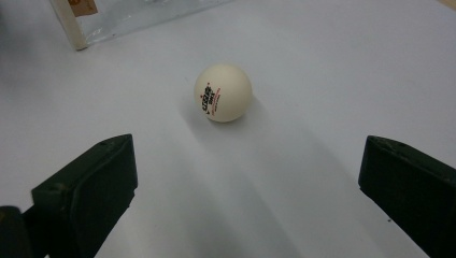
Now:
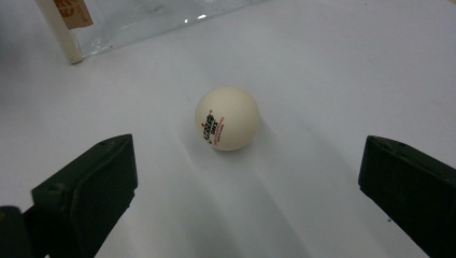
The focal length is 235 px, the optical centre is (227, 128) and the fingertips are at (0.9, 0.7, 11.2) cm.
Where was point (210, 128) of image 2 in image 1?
[208, 99]
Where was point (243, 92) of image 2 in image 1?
[237, 69]
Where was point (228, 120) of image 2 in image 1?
[224, 91]
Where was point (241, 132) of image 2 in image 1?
[235, 102]
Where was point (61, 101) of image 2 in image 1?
[69, 84]
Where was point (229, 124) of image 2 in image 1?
[225, 94]
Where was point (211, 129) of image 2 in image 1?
[209, 99]
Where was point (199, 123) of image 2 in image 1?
[198, 95]
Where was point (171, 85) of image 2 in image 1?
[171, 68]
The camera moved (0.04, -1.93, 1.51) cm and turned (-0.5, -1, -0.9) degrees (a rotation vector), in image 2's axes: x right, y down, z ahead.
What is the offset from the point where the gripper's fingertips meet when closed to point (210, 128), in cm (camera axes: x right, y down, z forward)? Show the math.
Same point in image 1: (208, 99)
Lens distortion: small
With the camera's turn undone = (208, 99) rotated by (0.5, 1, 0.9) degrees = (213, 97)
Parallax in y = 97 - 128 = -31 px
Pixels from centre = 97 - 128 = -31 px
Depth = (focal length · move down - pixels from centre · move ahead) / parallax = (235 · (-1.93) - (-31) · 1.51) / (-31) = (-453.55 - (-46.81)) / (-31) = -406.74 / (-31) = 13.1 cm
Right of the camera = (x - centre x) · depth / focal length = (210 - 227) · 13.1 / 235 = -0.9 cm
Down from the camera = (y - centre y) · depth / focal length = (128 - 128) · 13.1 / 235 = 0.0 cm
Offset = (right, down, depth) - fingertips = (-0.9, 0.0, 13.1) - (0.9, 0.7, 11.2) = (-1.8, -0.7, 1.9) cm
Would the fingertips close on that exact spot? no
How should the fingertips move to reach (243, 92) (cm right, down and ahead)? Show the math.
Same point in image 1: (237, 69)
Lens distortion: small
With the camera's turn undone = (237, 69) rotated by (0.5, 1, 0.9) degrees = (242, 67)
Parallax in y = 67 - 92 = -25 px
Pixels from centre = 67 - 128 = -61 px
Depth = (focal length · move down - pixels from centre · move ahead) / parallax = (235 · (-1.93) - (-61) · 1.51) / (-25) = (-453.55 - (-92.11)) / (-25) = -361.44 / (-25) = 14.5 cm
Right of the camera = (x - centre x) · depth / focal length = (243 - 227) · 14.5 / 235 = 1.0 cm
Down from the camera = (y - centre y) · depth / focal length = (92 - 128) · 14.5 / 235 = -2.2 cm
Offset = (right, down, depth) - fingertips = (1.0, -2.2, 14.5) - (0.9, 0.7, 11.2) = (0.1, -2.9, 3.3) cm
Would the fingertips close on that exact spot? no
